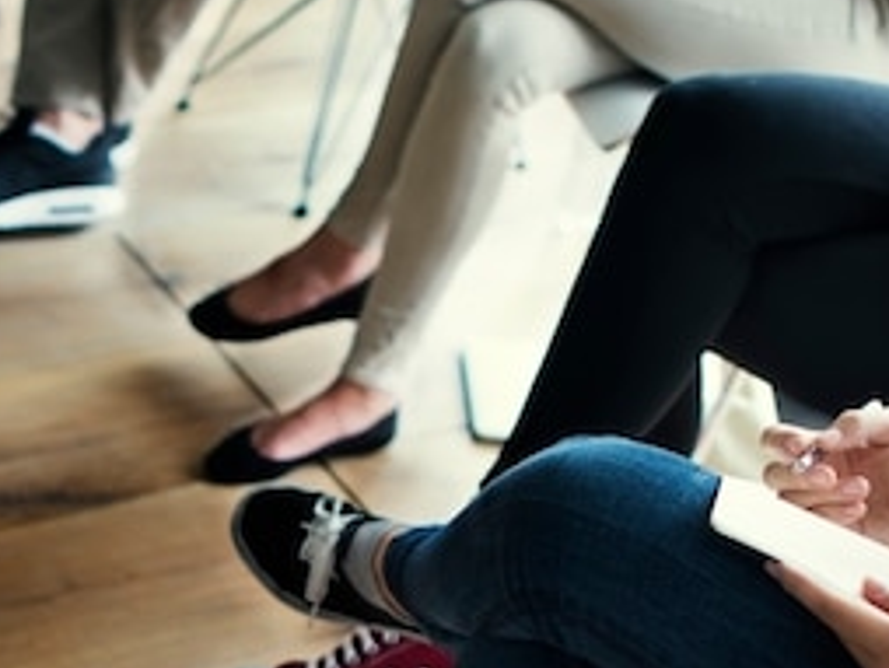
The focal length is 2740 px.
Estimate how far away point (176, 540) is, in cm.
233.1
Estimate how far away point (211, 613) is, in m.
2.262
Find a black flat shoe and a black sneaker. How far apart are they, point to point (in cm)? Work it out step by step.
Black flat shoe: at (264, 466), depth ≈ 238.2 cm
Black sneaker: at (19, 183), depth ≈ 264.5 cm
Gap in the image plane ≈ 36.6 cm
Depth gap = 264.5 - 238.2 = 26.3 cm
Total distance = √(gap in the image plane² + depth gap²) = √(36.6² + 26.3²) = 45.1 cm
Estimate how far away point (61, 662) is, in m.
2.204
